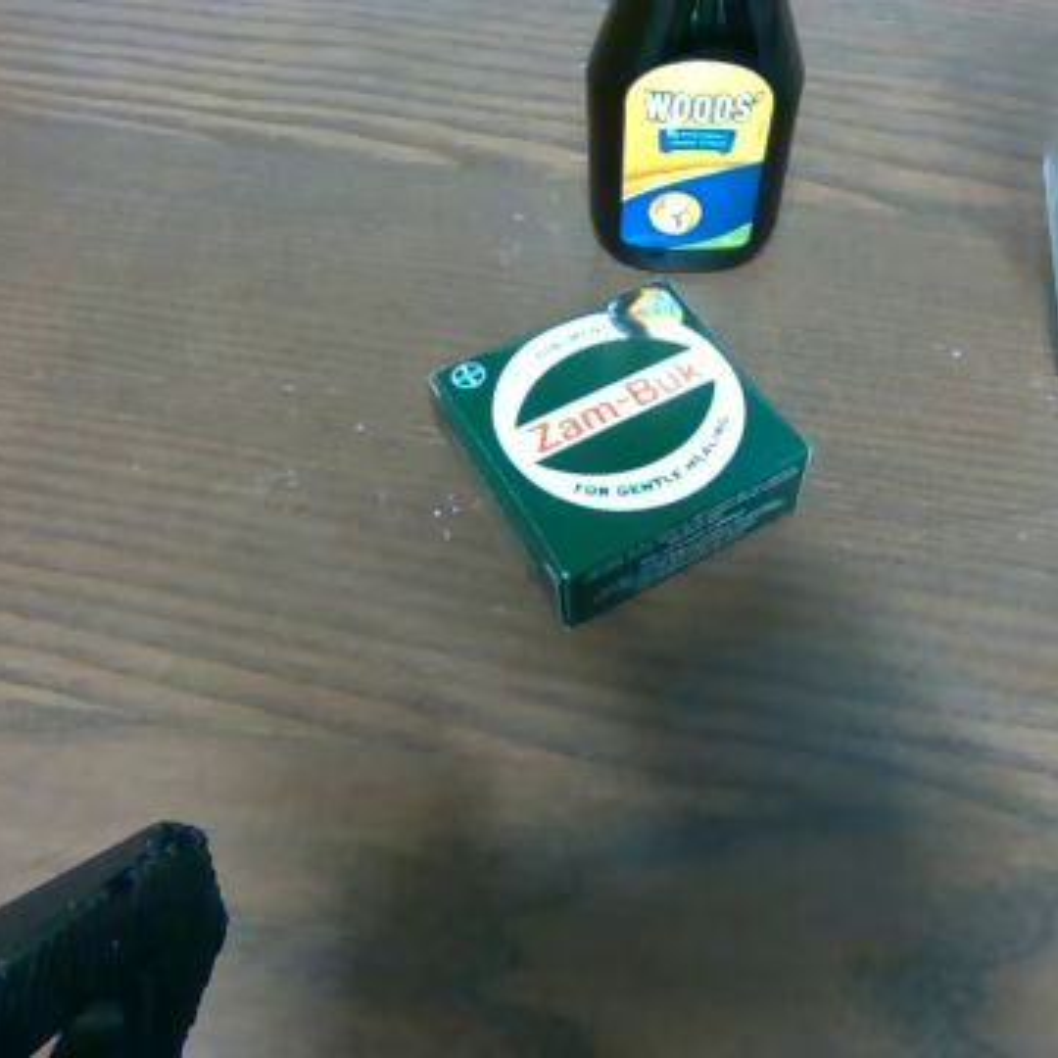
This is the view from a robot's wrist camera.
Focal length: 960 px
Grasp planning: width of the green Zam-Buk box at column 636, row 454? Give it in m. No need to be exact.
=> 0.06m
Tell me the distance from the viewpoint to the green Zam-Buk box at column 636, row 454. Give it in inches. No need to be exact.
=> 8in
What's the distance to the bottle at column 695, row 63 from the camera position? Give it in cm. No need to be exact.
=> 22cm
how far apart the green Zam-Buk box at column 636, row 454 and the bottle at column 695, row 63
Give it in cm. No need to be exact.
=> 9cm
